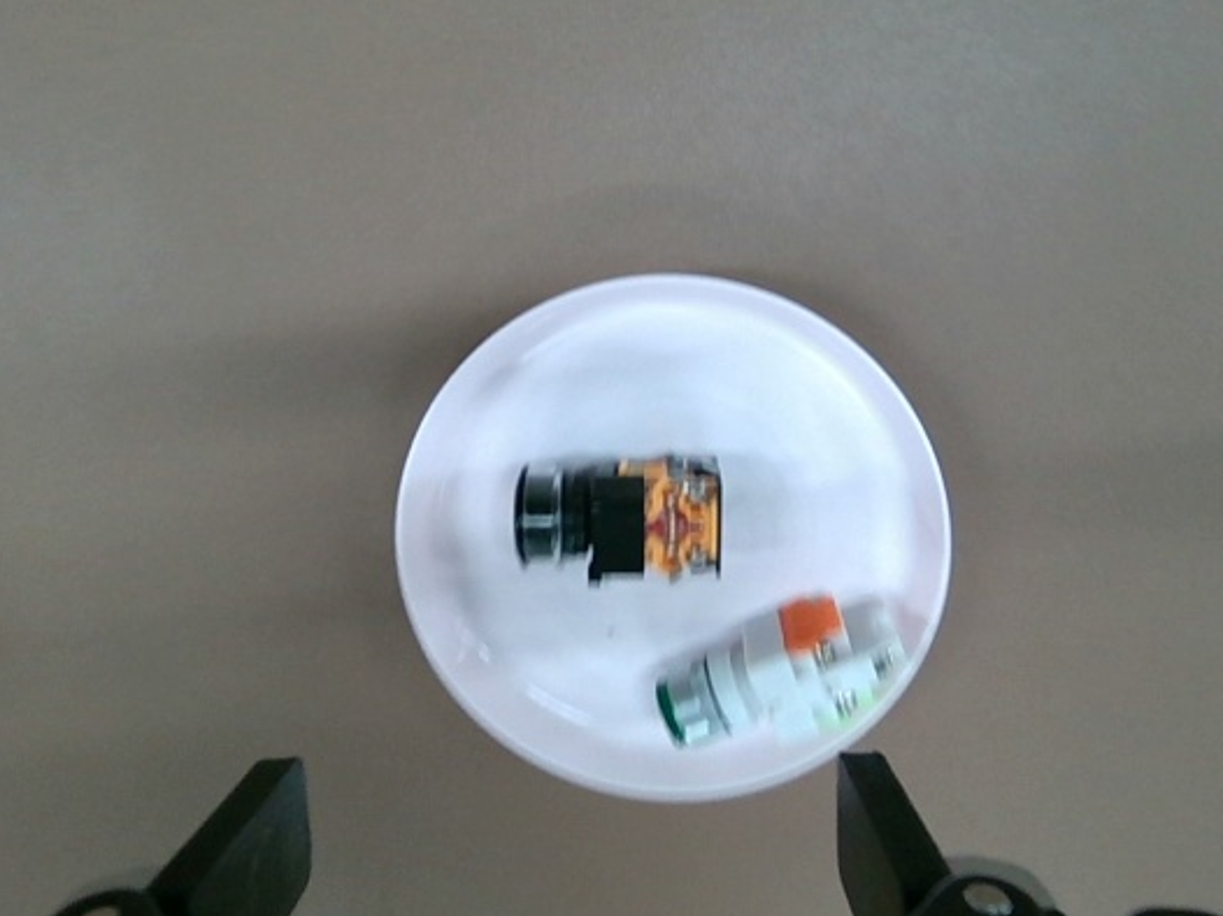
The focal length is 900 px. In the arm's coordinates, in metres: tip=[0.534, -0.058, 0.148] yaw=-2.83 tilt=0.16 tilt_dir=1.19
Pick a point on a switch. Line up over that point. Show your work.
Switch: at (619, 521)
Spot straight below the gripper: (632, 536)
Error right in the image ≈ -0.005 m
Error up in the image ≈ 0.005 m
Image right, in the arm's axes = (cos(yaw), sin(yaw)) = (cos(-2.83), sin(-2.83)) = (-0.952, -0.307)
Image up, in the arm's axes = (-sin(yaw), cos(yaw)) = (0.307, -0.952)
Move = error right · image right + error up · image up = -0.005 · (-0.952, -0.307) + 0.005 · (0.307, -0.952) = (0.006, -0.003) m
New position = tip + move = (0.534, -0.058) + (0.006, -0.003) = (0.540, -0.061) m
Length of the move = √(0.006² + (-0.003)²) = 0.007 m
Lined up before moving (within 0.02 m)? 0.007 < 0.02, so yes
